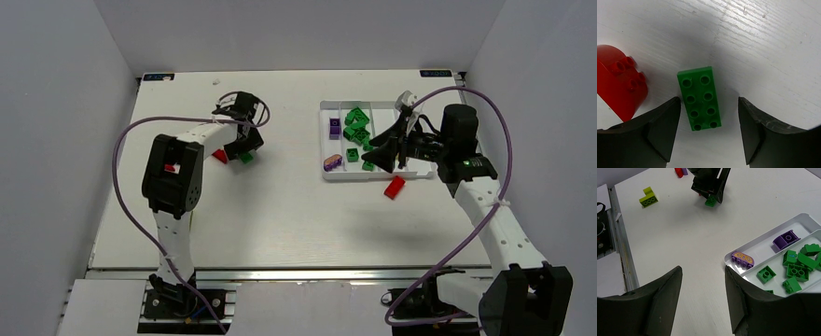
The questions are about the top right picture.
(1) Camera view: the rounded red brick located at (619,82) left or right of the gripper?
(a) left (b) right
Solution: (a)
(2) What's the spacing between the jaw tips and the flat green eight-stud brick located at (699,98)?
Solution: 12 millimeters
